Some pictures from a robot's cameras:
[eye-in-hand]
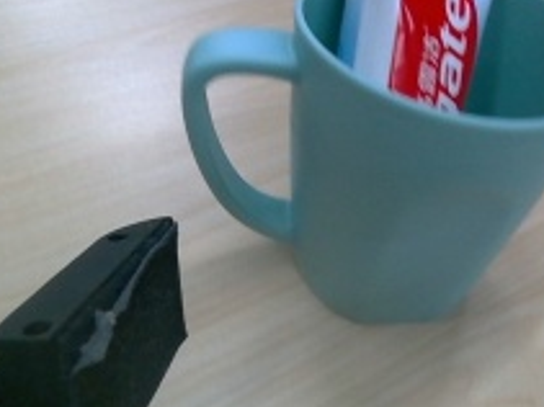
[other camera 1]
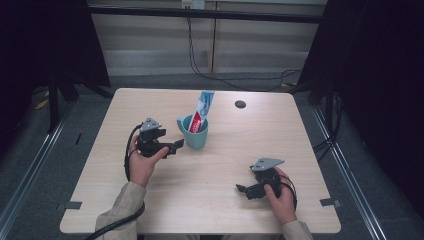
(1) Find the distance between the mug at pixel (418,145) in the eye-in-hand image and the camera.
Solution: Around 128 mm
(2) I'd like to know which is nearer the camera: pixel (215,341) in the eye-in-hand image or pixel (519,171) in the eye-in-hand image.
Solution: Pixel (519,171) in the eye-in-hand image
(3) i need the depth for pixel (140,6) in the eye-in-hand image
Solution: Around 336 mm
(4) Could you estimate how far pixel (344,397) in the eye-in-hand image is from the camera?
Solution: Around 180 mm
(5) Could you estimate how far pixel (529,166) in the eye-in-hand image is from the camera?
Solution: Around 132 mm
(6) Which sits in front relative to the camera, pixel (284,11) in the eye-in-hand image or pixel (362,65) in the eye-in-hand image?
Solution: Pixel (362,65) in the eye-in-hand image
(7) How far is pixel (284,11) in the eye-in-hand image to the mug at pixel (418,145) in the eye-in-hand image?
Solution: Around 247 mm
